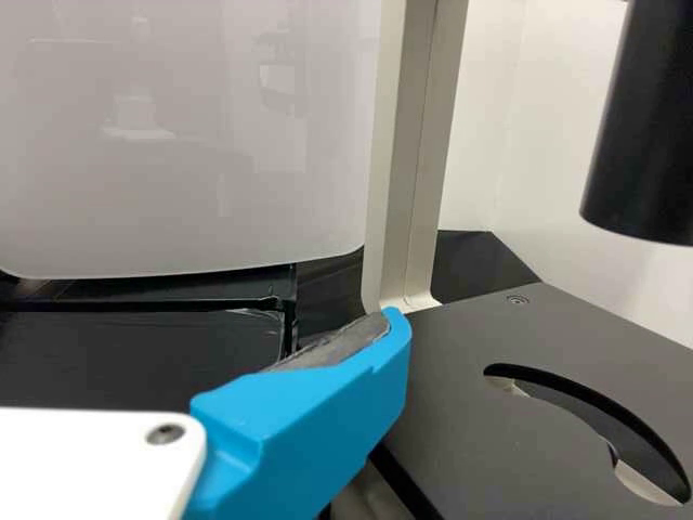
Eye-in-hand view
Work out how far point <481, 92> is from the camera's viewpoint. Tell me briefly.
30.2 inches from the camera.
